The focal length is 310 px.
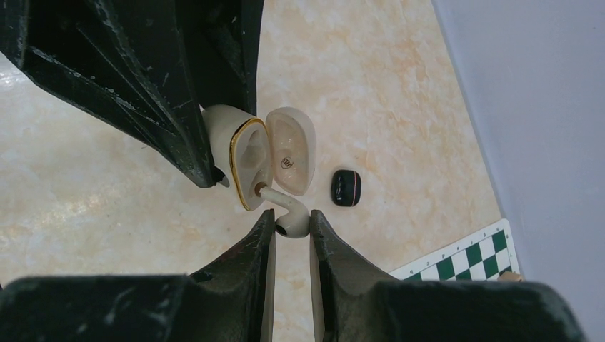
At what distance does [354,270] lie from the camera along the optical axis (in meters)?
0.08

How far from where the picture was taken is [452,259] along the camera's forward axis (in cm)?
54.1

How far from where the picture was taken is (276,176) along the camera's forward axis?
0.16 m

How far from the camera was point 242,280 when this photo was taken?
6.7 cm

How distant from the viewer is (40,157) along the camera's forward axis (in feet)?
1.05

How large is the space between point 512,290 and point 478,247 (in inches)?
24.78

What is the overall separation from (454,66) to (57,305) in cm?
65.6

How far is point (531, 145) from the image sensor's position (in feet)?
1.74

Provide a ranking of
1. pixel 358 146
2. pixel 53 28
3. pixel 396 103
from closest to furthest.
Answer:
pixel 53 28 < pixel 358 146 < pixel 396 103

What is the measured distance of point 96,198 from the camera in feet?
1.11

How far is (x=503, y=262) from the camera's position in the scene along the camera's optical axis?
59.3 centimetres

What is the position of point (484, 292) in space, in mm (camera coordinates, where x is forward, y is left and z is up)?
(33, -20, -13)

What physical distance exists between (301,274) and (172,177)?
0.21 meters

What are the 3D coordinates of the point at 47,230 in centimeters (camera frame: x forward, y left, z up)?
(31.9, 26.6, -6.2)

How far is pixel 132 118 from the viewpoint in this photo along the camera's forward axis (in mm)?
123

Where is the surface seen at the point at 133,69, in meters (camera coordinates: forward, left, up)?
(0.080, 0.044, 0.026)

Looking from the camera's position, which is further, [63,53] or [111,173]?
[111,173]

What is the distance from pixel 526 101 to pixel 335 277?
0.59 meters

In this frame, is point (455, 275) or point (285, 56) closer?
point (285, 56)

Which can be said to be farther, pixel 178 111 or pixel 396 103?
pixel 396 103

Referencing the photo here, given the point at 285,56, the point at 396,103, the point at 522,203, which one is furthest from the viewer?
the point at 522,203

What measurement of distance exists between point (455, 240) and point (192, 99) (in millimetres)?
561

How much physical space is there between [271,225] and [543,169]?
593 mm
